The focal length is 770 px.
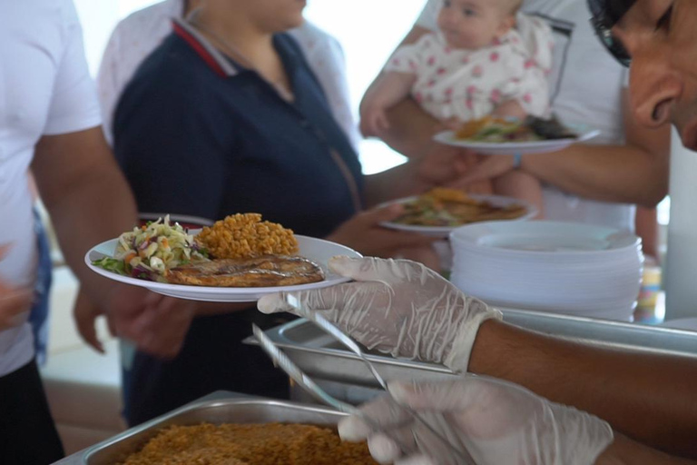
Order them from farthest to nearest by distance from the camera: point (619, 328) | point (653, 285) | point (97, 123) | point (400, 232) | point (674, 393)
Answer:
point (653, 285) → point (400, 232) → point (97, 123) → point (619, 328) → point (674, 393)

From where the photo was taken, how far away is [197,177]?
1633 millimetres

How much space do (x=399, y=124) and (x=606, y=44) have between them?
132 cm

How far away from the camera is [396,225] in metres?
1.65

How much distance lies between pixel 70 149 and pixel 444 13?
3.87 feet

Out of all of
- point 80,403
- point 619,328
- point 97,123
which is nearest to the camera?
point 619,328

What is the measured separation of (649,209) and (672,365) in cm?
131

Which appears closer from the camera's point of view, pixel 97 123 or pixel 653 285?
pixel 97 123

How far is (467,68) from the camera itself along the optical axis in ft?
7.08

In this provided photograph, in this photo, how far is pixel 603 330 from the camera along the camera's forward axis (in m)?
1.12

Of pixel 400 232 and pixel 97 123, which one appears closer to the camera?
pixel 97 123

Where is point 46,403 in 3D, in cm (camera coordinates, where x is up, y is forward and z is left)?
(-30, 134, 53)

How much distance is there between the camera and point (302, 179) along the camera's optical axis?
174 cm

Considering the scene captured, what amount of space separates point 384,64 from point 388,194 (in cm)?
46

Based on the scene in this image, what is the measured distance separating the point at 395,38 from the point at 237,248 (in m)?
1.75

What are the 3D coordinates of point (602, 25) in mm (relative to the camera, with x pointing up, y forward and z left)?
(241, 898, -297)

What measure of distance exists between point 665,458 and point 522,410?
0.15 metres

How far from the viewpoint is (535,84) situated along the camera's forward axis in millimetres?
2061

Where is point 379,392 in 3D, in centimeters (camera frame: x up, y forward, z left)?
(-20, 96, -4)

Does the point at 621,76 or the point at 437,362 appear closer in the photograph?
the point at 437,362

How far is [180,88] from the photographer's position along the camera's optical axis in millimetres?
1643

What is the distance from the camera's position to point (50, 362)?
2.80 metres

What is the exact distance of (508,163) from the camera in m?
2.06
